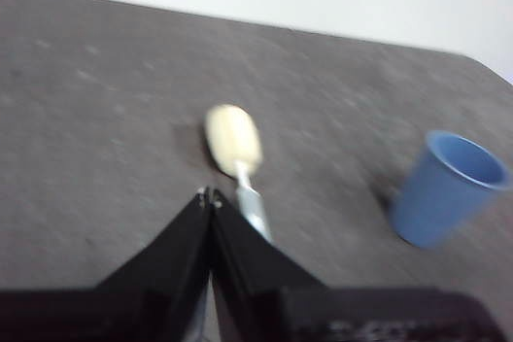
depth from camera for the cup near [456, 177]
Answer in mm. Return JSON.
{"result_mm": 413}
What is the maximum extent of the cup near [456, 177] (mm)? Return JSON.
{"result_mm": 119}
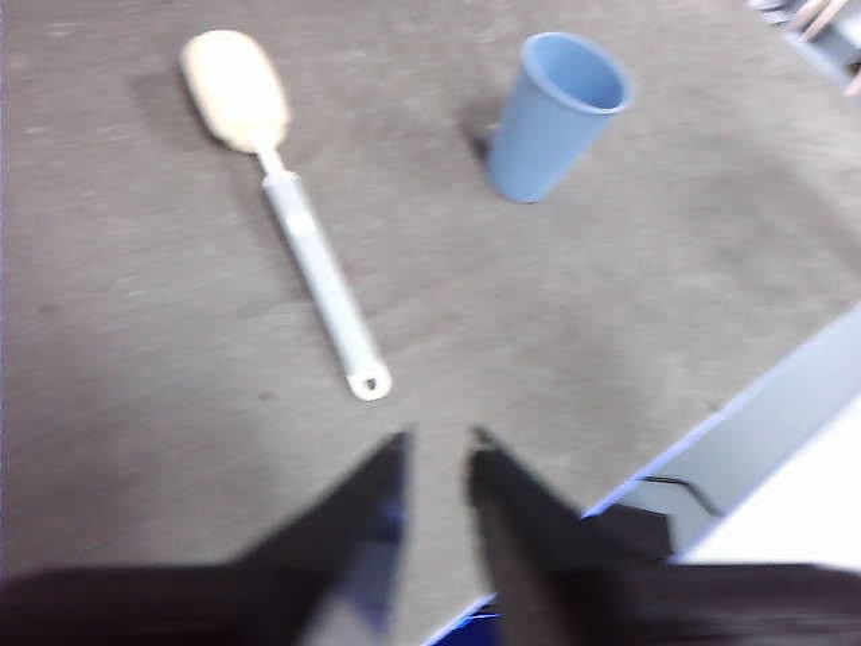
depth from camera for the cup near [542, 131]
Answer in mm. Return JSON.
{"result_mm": 432}
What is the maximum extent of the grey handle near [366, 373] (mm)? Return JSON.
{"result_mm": 162}
